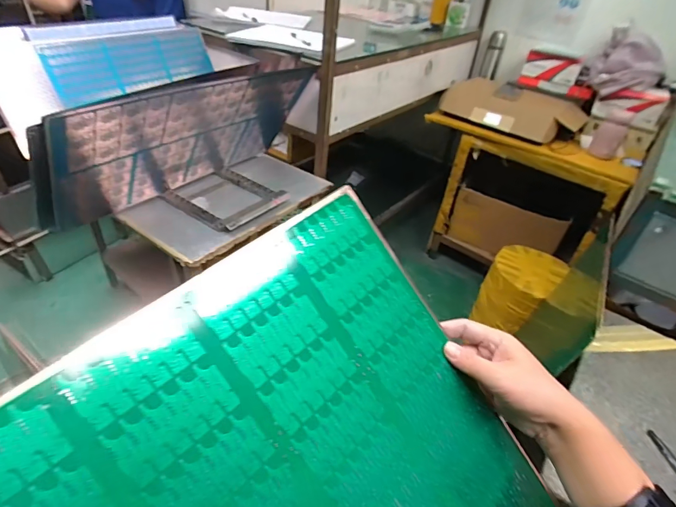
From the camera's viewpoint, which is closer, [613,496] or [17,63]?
[613,496]

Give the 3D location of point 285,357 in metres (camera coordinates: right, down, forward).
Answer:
(-0.041, 0.080, 0.307)

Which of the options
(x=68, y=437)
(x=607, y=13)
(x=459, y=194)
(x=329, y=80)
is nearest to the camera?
(x=68, y=437)

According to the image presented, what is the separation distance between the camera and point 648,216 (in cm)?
65.3

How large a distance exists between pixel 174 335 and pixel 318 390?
0.117 m

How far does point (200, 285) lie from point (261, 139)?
34.38 inches

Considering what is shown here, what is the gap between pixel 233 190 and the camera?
977 millimetres

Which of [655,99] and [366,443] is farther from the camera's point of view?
[655,99]

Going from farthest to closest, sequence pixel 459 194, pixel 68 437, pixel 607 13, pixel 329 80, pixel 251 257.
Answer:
1. pixel 459 194
2. pixel 607 13
3. pixel 329 80
4. pixel 251 257
5. pixel 68 437

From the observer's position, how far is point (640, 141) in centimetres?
116.9

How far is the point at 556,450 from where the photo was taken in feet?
1.143

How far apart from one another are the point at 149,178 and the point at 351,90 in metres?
0.528

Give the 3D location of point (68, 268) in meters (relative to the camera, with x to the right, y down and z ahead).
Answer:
(-0.920, 0.053, 1.355)

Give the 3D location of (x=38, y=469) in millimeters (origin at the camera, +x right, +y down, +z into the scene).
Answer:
(-168, 121, 223)

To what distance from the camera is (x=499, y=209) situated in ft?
4.569

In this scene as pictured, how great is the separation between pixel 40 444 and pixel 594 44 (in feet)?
4.918

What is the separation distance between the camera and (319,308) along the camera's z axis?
0.332 metres

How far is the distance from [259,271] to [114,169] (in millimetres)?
571

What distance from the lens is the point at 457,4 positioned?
4.571 feet

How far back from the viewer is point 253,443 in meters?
0.282

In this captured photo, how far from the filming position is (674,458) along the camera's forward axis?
22.53 inches

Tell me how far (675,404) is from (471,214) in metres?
0.883
